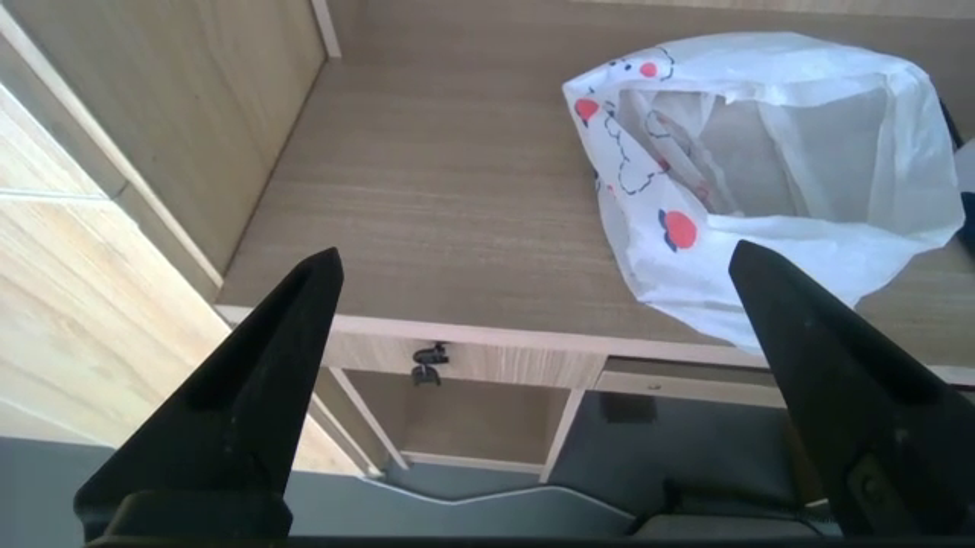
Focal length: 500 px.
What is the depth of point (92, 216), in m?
0.310
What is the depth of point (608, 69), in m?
0.416
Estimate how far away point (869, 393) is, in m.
0.080
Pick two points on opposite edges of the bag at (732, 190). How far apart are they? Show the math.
Physical span ≈ 28.4 cm
Endpoints: (604, 227), (948, 128)
Apparent span = √((948 − 604)² + (227 − 128)²) = 358 px
